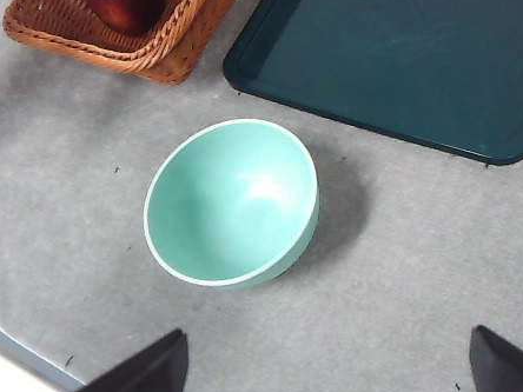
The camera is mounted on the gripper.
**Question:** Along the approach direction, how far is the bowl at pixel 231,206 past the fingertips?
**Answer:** Approximately 26.2 centimetres

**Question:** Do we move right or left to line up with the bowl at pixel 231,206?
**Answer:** Left

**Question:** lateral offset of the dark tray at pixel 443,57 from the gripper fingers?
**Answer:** 8.8 centimetres to the right

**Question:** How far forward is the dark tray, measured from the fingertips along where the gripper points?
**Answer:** Approximately 32.2 centimetres

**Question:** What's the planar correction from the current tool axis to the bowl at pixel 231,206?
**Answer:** 7.2 centimetres to the left and 6.2 centimetres down

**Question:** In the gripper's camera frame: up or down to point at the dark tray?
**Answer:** Up

